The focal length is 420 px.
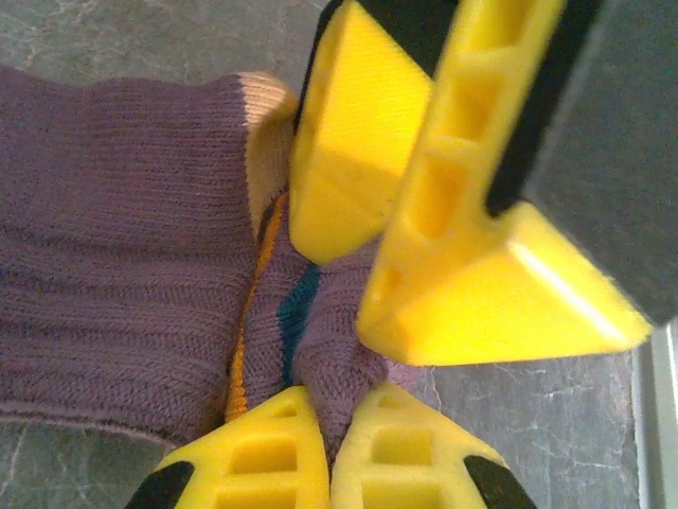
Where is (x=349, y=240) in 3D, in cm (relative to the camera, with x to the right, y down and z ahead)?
(0.4, -0.4, 10.7)

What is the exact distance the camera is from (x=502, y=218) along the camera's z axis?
0.044m

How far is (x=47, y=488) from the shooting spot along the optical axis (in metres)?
0.085

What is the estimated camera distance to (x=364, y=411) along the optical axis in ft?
0.258

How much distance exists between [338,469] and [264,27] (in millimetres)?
164

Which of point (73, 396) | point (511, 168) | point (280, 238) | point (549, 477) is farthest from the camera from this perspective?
point (549, 477)

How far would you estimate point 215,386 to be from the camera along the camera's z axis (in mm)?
93

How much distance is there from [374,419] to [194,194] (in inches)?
2.53

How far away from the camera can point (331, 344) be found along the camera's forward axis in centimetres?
8.5

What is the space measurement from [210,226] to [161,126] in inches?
1.02

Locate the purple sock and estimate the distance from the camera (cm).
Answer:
(116, 233), 9.8 cm

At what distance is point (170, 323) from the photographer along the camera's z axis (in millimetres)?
94

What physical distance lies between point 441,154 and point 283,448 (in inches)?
2.13

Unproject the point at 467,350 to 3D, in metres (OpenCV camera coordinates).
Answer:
(0.021, 0.015, 0.064)

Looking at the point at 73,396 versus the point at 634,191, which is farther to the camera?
the point at 73,396

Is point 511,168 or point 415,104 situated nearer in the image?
point 511,168

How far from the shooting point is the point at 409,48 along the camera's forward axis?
0.096 metres

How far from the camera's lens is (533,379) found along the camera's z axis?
6.68 inches
